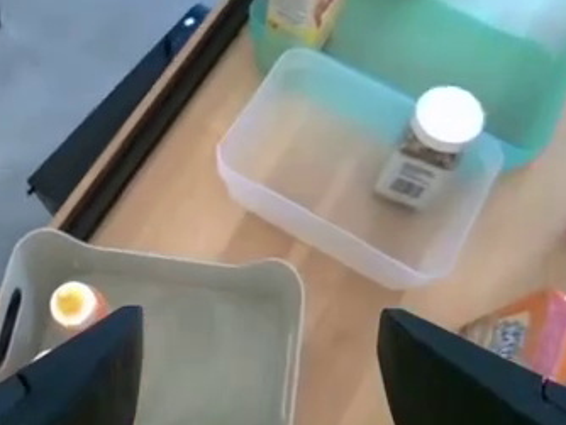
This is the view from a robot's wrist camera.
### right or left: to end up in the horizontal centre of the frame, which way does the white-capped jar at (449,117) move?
left

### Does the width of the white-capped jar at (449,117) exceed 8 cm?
No

